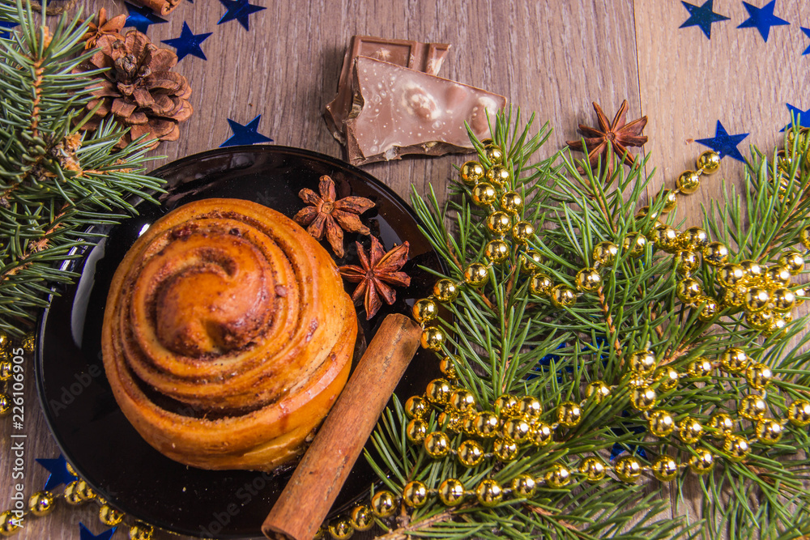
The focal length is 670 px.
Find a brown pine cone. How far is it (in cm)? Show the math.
Position in the image: (138, 87)
Endpoints: (102, 36), (175, 140)
Size in pixels = √((175 - 102)² + (140 - 36)²) = 127 px
Actual size ≈ 4.5 cm
Distance = focal length × actual size / size in pixels = 670 × 4.5 / 127 = 23.7 cm
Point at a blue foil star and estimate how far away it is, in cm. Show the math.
Position in the image: (724, 142)
Endpoints: (699, 138), (744, 159)
Size in pixels = √((744 - 699)² + (159 - 138)²) = 50 px
Actual size ≈ 1.9 cm
Distance = focal length × actual size / size in pixels = 670 × 1.9 / 50 = 25.5 cm
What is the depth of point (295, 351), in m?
0.187
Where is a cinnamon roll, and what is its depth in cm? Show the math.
Position in the image: (226, 335)
Endpoints: (223, 199), (231, 466)
Size in pixels = √((231 - 223)² + (466 - 199)²) = 267 px
Actual size ≈ 7.5 cm
Distance = focal length × actual size / size in pixels = 670 × 7.5 / 267 = 18.8 cm
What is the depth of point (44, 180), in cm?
19.1
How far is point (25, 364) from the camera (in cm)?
23.3
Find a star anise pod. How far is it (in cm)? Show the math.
Position in the image: (331, 214)
Endpoints: (298, 195), (370, 233)
Size in pixels = √((370 - 298)² + (233 - 195)²) = 81 px
Actual size ≈ 2.8 cm
Distance = focal length × actual size / size in pixels = 670 × 2.8 / 81 = 23.2 cm
